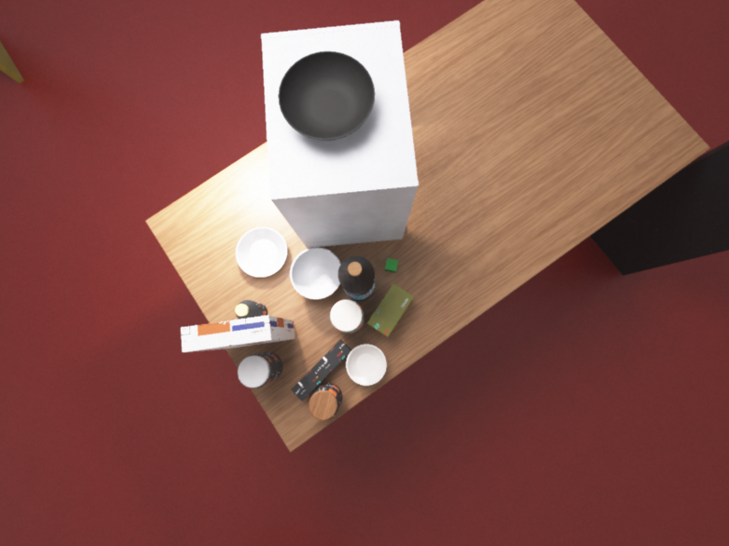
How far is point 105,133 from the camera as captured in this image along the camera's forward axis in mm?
2137

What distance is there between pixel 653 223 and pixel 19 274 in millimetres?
2963

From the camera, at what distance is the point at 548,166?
1220 mm

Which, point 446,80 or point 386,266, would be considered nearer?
point 386,266

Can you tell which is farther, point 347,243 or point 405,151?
point 347,243

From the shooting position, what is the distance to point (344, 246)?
1193 millimetres

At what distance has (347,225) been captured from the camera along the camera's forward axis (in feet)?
3.25

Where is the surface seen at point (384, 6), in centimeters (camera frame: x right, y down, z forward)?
(11.1, -149.7, 222.5)

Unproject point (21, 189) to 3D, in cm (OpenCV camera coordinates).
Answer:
(-181.8, -44.2, 209.6)

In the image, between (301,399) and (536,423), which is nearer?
(301,399)

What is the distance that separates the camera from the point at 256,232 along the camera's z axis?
1.19m

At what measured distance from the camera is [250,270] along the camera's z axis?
45.99 inches

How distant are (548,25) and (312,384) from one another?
1.36 m

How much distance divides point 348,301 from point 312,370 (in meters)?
0.23

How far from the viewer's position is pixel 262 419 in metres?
1.89

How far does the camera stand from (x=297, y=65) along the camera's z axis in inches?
30.36

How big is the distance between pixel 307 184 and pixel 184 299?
1.48 meters

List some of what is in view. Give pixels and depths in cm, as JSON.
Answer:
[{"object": "box", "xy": [321, 370], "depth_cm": 109.9}, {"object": "bottle", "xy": [250, 309], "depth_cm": 104.3}, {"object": "bowl", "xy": [315, 273], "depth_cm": 117.8}, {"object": "jar", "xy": [347, 316], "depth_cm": 102.5}]
